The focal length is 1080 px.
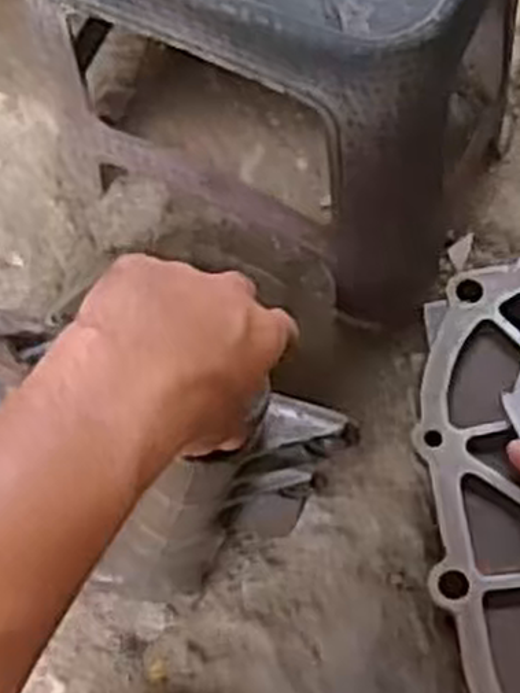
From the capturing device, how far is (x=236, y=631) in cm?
72.4

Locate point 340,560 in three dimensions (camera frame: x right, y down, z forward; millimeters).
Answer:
(55, 145, 744)

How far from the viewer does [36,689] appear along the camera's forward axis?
717 millimetres

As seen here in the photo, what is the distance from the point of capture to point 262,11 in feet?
1.865

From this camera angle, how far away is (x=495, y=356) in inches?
21.06

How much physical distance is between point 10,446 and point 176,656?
0.443 meters

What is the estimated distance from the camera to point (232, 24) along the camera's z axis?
22.76 inches

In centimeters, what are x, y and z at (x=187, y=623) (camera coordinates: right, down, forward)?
(-4.8, 18.3, 73.2)

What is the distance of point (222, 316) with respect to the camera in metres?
0.400

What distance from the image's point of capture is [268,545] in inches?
29.62

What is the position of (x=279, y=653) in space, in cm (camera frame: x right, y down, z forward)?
(1.3, 19.9, 71.5)

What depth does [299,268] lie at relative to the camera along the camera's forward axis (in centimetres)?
83.2

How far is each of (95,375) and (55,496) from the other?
0.153ft

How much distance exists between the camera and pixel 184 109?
876 millimetres
